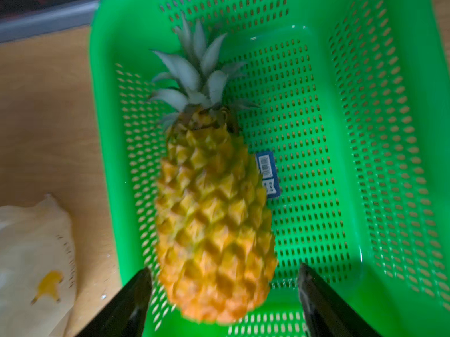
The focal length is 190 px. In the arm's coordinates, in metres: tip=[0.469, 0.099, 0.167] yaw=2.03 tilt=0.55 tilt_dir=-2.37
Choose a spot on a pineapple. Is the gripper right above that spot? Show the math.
Pineapple: at (215, 244)
Going straight down, the gripper lands at: (232, 248)
Offset right in the image ≈ -0.012 m
Offset up in the image ≈ 0.003 m
Image right, in the arm's axes = (cos(yaw), sin(yaw)) = (cos(2.03), sin(2.03)) = (-0.443, 0.896)
Image up, in the arm's axes = (-sin(yaw), cos(yaw)) = (-0.896, -0.443)
Move = offset right * image right + offset up * image up = -0.012 * (-0.443, 0.896) + 0.003 * (-0.896, -0.443) = (0.003, -0.012) m
Target = tip + move = (0.469, 0.099) + (0.003, -0.012) = (0.472, 0.087) m
Length of the move = sqrt(0.003^2 + (-0.012)^2) = 0.012 m
Lined up (within 0.02 m)? 0.012 < 0.02, so yes
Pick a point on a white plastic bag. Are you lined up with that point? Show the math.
White plastic bag: at (9, 265)
Going straight down, the gripper lands at: (232, 248)
Offset right in the image ≈ -0.245 m
Offset up in the image ≈ -0.040 m
Image right, in the arm's axes = (cos(yaw), sin(yaw)) = (cos(2.03), sin(2.03)) = (-0.443, 0.896)
Image up, in the arm's axes = (-sin(yaw), cos(yaw)) = (-0.896, -0.443)
Move = offset right * image right + offset up * image up = -0.245 * (-0.443, 0.896) + (-0.040) * (-0.896, -0.443) = (0.144, -0.202) m
Target = tip + move = (0.469, 0.099) + (0.144, -0.202) = (0.613, -0.103) m
Length of the move = sqrt(0.144^2 + (-0.202)^2) = 0.248 m
Lined up (within 0.02 m)? 0.248 >= 0.02, so no
